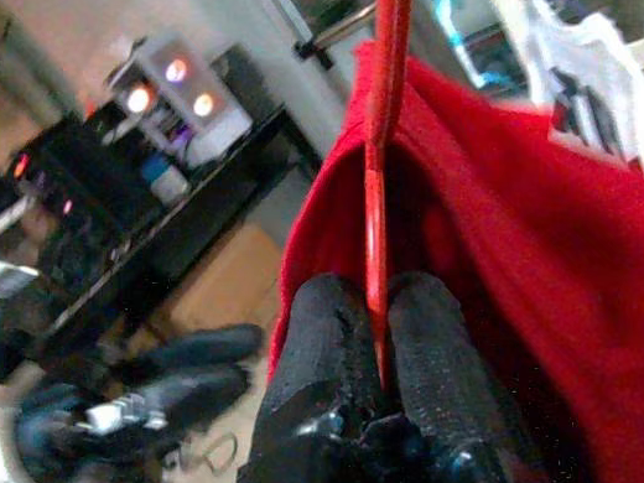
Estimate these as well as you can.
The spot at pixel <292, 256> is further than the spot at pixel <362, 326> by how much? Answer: about 1.1 in
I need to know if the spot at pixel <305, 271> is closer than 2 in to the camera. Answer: nope
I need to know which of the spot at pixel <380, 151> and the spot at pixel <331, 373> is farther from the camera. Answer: the spot at pixel <380, 151>
